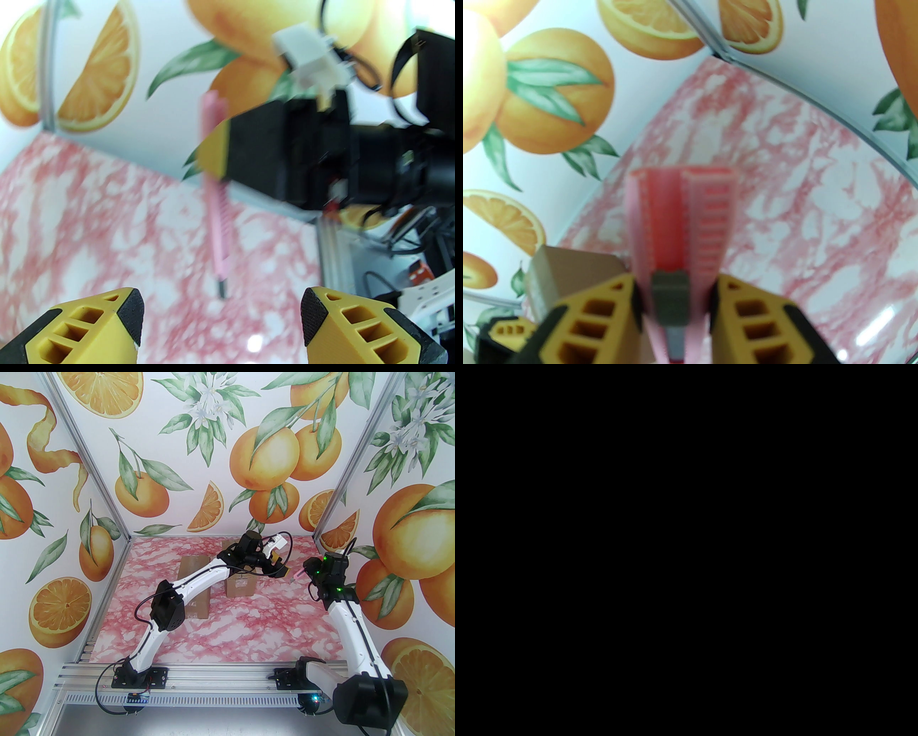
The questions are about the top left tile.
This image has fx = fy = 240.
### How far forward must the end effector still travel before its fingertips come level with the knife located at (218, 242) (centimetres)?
Approximately 6.5 cm.

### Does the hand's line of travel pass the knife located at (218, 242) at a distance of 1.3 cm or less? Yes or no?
no

